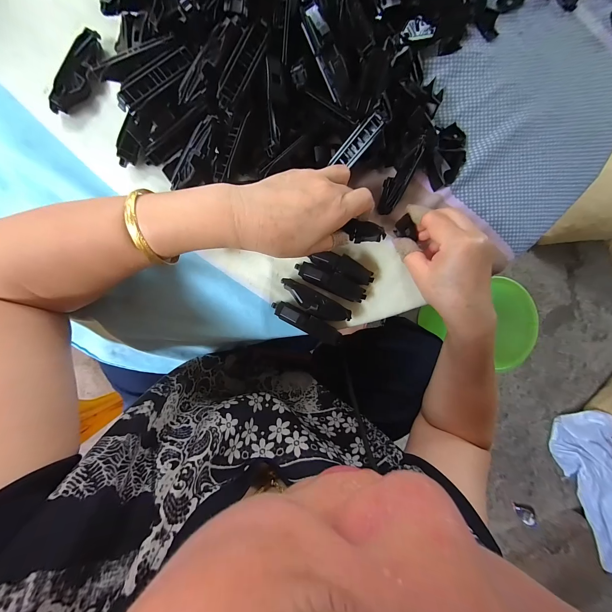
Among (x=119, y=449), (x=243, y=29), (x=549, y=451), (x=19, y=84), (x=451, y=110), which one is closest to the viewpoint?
(x=119, y=449)

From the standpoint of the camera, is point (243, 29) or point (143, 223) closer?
point (143, 223)

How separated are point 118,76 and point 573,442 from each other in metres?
1.982

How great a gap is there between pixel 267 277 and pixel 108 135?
0.650 feet

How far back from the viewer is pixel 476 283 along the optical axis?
0.232 m

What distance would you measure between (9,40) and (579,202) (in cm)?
186.0

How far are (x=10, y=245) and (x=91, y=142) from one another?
135 millimetres

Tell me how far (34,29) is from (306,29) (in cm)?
24.8

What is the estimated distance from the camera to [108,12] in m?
0.222

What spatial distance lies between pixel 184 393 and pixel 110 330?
0.099m

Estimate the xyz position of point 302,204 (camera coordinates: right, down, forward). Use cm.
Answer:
(-0.3, -7.7, 19.8)

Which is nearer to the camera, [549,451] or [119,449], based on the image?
[119,449]

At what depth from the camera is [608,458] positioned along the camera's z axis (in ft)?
4.065

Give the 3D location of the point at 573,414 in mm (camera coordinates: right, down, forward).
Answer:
(1338, 541, 1302)

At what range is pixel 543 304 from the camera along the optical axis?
136.2 centimetres

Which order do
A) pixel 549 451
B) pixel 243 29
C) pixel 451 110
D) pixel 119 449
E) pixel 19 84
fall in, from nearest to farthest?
pixel 119 449, pixel 243 29, pixel 19 84, pixel 451 110, pixel 549 451

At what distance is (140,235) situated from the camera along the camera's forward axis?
183 mm

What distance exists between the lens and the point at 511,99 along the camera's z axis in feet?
1.056

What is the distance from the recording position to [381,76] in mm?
262

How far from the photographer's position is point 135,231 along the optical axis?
0.598ft

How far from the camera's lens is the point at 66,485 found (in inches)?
5.69

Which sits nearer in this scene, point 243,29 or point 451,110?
point 243,29

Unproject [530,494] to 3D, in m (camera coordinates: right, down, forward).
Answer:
(1.124, 0.943, 1.303)
